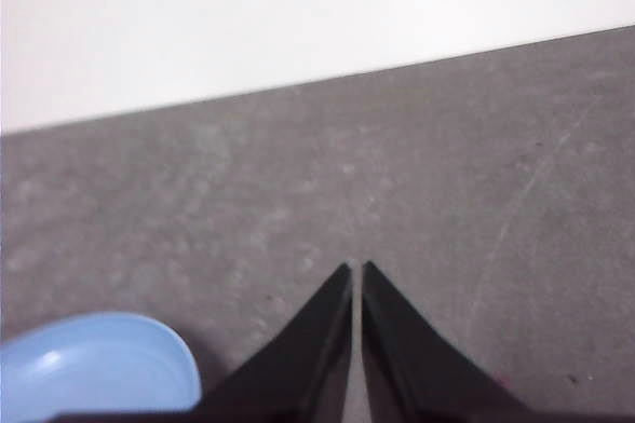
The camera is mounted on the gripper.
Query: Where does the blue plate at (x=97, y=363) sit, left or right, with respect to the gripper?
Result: left
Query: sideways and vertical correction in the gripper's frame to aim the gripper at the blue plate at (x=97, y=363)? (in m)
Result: left: 0.17 / down: 0.17
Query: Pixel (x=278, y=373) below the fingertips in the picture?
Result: yes
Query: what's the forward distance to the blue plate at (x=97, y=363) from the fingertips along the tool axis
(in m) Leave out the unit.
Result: 0.15
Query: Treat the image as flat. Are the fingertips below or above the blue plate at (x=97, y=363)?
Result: above
